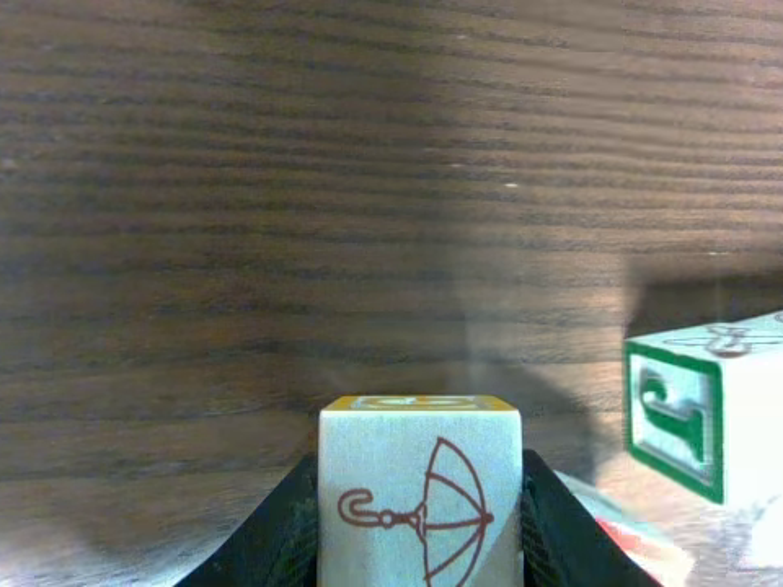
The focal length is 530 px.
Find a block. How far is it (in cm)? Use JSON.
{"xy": [418, 454], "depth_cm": 7.9}
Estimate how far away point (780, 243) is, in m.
0.140
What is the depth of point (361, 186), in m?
0.104
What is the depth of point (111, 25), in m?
0.088
